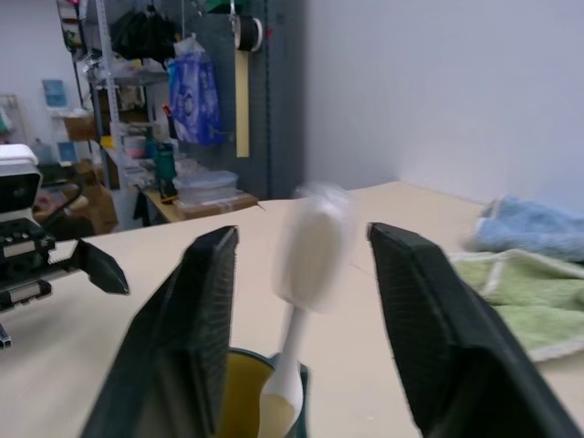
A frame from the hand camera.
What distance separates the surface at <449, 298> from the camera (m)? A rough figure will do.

Maybe 0.06 m.

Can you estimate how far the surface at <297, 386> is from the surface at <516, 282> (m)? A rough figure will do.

approx 0.33 m

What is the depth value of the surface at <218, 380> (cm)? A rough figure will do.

The surface at <218, 380> sits about 7 cm away.

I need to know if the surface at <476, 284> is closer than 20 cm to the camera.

no

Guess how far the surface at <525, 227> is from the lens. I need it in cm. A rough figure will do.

53 cm from the camera.

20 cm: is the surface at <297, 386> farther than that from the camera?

no

